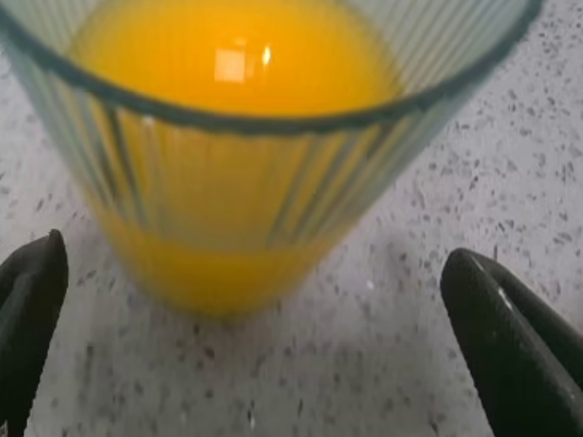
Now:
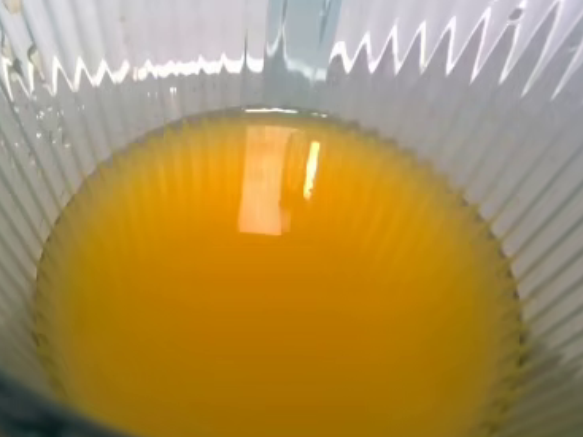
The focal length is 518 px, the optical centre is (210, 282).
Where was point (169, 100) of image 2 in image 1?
out of view
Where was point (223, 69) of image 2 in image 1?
out of view
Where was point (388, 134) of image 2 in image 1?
out of view
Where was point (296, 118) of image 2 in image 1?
out of view
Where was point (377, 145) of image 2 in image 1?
out of view
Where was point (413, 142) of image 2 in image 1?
out of view
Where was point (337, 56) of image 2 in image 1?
out of view
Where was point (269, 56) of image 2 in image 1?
out of view
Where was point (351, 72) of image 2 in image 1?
out of view
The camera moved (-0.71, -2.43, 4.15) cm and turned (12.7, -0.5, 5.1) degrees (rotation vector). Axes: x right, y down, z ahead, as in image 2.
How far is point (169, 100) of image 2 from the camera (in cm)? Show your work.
Same point in image 1: out of view, so can't triangulate
Estimated depth ~ 15.8 cm
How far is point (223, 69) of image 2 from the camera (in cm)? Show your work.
Same point in image 1: out of view, so can't triangulate
Estimated depth ~ 16.0 cm
